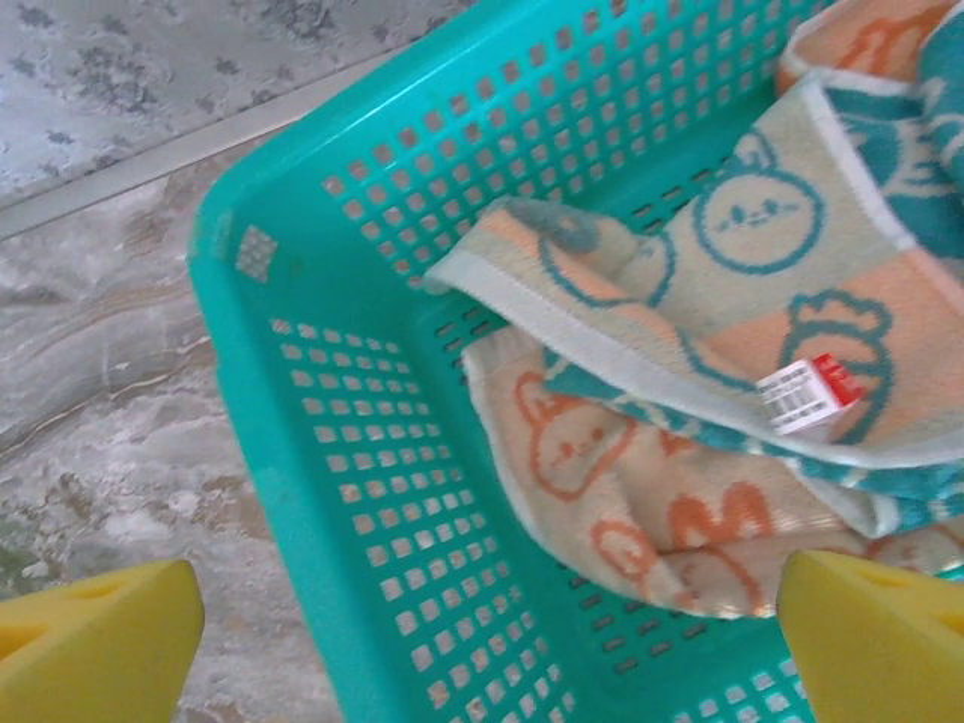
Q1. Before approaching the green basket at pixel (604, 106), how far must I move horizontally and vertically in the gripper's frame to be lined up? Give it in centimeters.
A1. Move the gripper 4.7 cm to the right and 6.5 cm up.

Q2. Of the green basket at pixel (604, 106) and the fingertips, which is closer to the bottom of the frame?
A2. The fingertips are closer to the bottom edge than the green basket at pixel (604, 106).

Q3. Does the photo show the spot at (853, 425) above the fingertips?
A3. Yes.

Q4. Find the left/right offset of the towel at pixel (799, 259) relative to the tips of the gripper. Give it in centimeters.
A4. That's 12.0 cm to the right.

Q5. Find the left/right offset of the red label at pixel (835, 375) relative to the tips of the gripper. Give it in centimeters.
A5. That's 11.0 cm to the right.

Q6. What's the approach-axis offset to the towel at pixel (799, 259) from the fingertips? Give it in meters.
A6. Approx. 0.149 m.

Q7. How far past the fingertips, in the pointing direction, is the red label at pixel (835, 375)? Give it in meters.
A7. About 0.094 m.

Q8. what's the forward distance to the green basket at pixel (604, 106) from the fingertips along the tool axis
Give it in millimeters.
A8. Roughly 182 mm.

